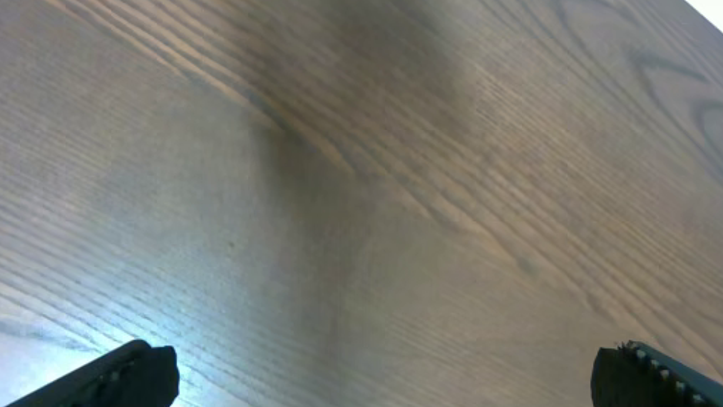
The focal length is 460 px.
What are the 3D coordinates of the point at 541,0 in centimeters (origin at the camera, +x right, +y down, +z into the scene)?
(16.8, -18.9, 42.1)

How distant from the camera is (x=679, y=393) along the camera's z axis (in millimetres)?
73

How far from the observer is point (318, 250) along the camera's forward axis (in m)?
0.345

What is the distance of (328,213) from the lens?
35.0cm

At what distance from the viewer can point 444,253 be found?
0.372 m

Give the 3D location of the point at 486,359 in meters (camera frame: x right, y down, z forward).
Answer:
(0.104, 0.128, 0.375)

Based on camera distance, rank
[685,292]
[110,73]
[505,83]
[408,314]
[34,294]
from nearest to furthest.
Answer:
[34,294], [110,73], [408,314], [505,83], [685,292]

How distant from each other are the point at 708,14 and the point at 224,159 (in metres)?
0.524

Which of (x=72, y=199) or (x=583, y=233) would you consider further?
(x=583, y=233)

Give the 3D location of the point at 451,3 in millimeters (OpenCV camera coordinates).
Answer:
(78, -172, 394)

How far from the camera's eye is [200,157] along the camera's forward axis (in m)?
0.328

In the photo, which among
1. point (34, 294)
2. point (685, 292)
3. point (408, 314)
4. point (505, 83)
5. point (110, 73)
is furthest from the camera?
point (685, 292)

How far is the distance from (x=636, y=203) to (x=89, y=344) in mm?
467

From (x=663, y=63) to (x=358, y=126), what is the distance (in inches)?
13.37

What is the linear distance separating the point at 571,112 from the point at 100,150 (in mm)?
384

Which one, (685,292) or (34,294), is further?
(685,292)

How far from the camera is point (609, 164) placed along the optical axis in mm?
427

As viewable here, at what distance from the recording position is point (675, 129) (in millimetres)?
454

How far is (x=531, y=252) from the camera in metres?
0.395

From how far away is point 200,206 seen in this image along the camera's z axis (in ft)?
1.069

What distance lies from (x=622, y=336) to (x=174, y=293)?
1.267 ft

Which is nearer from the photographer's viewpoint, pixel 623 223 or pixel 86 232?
pixel 86 232

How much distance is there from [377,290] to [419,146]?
12.0 cm
